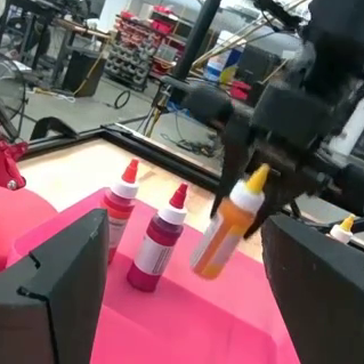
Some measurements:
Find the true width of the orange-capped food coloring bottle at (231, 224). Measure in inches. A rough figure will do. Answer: 1 in.
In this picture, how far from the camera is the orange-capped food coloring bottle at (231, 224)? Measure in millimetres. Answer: 328 mm.
